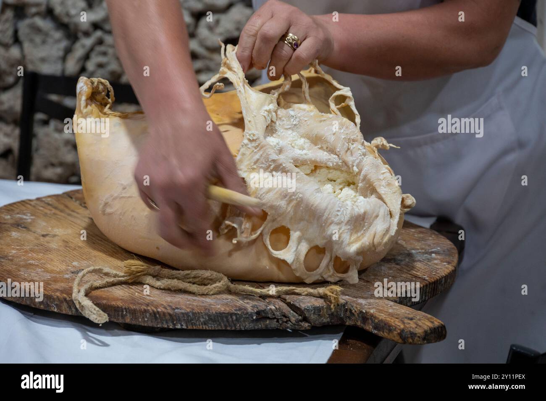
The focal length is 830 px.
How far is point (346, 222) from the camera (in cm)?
103.8
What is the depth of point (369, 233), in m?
1.048
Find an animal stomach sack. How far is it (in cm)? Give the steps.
Location: (276, 167)
Endpoints: (79, 154), (412, 203)
Span in pixels = sqrt((412 - 79)**2 + (203 - 154)**2) = 337 px
Real span ~ 43.9 cm
Depth = focal length * real span / span in pixels = 830 * 43.9 / 337 = 108.1 cm
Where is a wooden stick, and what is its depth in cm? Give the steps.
Location: (225, 198)
Endpoints: (148, 198), (260, 201)
Span in pixels = sqrt((260 - 148)**2 + (201 - 198)**2) = 112 px
Real span ~ 13.1 cm
Depth = focal length * real span / span in pixels = 830 * 13.1 / 112 = 97.1 cm
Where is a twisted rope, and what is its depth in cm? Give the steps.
Location: (179, 284)
Endpoints: (74, 284), (340, 288)
Span in pixels = sqrt((340 - 74)**2 + (288 - 284)**2) = 266 px
Real span ~ 32.7 cm
Depth = focal length * real span / span in pixels = 830 * 32.7 / 266 = 102.0 cm
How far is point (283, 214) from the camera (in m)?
1.035
